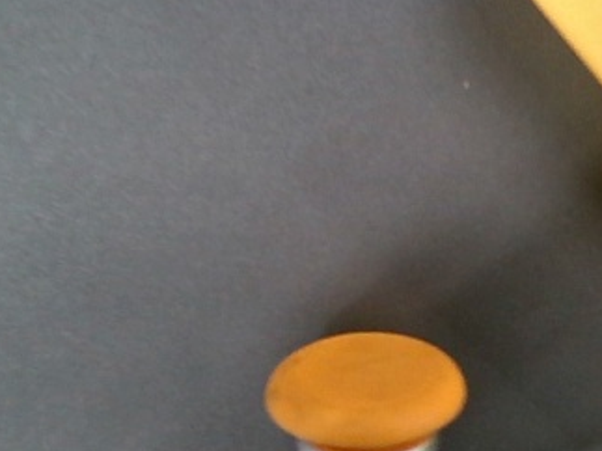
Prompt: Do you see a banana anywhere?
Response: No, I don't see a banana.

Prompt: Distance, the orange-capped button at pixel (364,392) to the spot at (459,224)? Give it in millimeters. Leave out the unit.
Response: 40

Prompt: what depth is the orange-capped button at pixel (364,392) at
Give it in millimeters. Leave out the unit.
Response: 133

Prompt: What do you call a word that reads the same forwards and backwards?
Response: A palindrome.

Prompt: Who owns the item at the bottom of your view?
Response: I can't tell who owns it from a photo.

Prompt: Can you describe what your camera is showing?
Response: I see a slightly blurry view of a dark grey surface, with a rounded orange-topped object at the bottom edge and part of something yellow in the top right corner.

